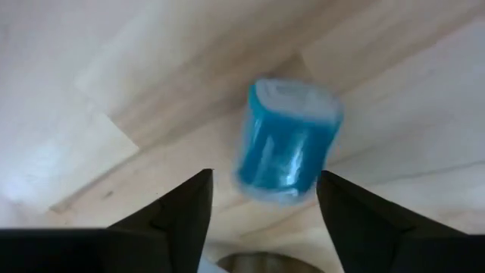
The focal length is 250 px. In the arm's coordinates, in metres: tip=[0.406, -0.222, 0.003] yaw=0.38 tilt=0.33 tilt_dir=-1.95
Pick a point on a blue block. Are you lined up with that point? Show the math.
Blue block: at (286, 140)
Spot straight below the gripper: (268, 170)
Error right in the picture ≈ 0.007 m
Error up in the picture ≈ 0.029 m
Picture right, in the arm's axes = (cos(yaw), sin(yaw)) = (cos(0.38), sin(0.38)) = (0.929, 0.371)
Picture up, in the arm's axes = (-sin(yaw), cos(yaw)) = (-0.371, 0.929)
Move = error right × picture right + error up × picture up = 0.007 × (0.929, 0.371) + 0.029 × (-0.371, 0.929) = (-0.004, 0.030) m
Target = tip + move = (0.406, -0.222) + (-0.004, 0.030) = (0.402, -0.192) m
Length of the move = √((-0.004)² + 0.030²) = 0.030 m
Lined up (within 0.02 m)? 0.030 ≥ 0.02, so no
